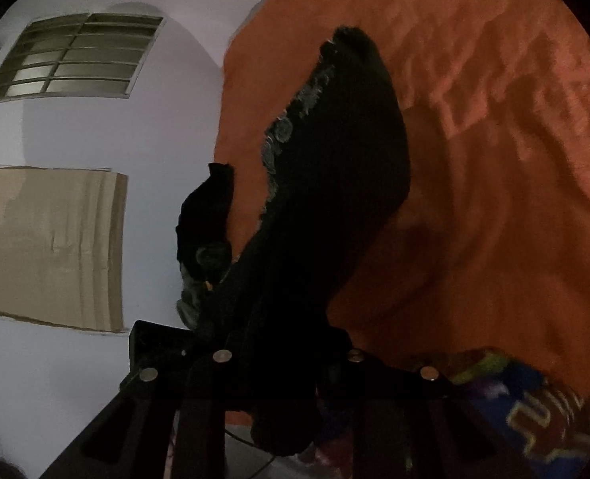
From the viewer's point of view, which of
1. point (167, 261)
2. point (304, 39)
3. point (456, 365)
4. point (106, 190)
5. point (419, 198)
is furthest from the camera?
point (167, 261)

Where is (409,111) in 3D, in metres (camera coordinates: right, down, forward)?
(0.140, -0.155, 0.242)

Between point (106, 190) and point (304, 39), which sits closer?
point (304, 39)

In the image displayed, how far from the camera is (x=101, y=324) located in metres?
0.607

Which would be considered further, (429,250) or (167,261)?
(167,261)

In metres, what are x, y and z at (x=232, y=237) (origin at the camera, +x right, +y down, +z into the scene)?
(-0.173, -0.006, 0.662)

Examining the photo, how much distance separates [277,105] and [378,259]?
0.425 meters

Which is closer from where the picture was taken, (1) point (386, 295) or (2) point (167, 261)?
(1) point (386, 295)

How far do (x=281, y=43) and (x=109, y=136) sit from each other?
2.299 ft

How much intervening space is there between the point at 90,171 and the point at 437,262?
0.969 m

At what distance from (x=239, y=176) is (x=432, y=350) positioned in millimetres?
607

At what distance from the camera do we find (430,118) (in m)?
0.217

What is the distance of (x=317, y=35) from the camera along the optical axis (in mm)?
374

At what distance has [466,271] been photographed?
0.606 feet

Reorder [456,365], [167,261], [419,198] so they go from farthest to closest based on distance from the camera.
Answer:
[167,261] → [419,198] → [456,365]

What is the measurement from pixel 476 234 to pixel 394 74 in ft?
0.767

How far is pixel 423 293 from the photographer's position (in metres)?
0.219

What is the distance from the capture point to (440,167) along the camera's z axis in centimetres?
21.1

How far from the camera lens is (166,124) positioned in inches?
30.59

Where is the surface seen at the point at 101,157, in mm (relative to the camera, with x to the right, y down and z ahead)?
(-722, -313, 654)

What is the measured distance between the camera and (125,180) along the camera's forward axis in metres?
0.700

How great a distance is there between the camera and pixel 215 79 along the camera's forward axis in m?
0.823

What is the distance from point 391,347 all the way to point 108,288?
2.793 feet
